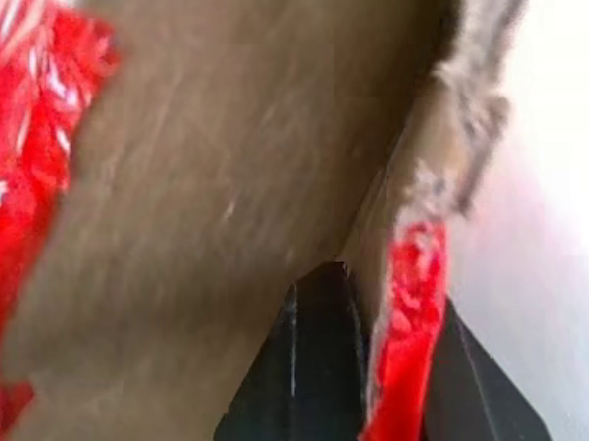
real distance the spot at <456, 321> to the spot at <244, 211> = 0.030 m
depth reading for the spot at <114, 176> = 0.072 m
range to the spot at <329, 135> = 0.087 m
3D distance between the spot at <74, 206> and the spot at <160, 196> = 0.010 m
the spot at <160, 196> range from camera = 0.076 m
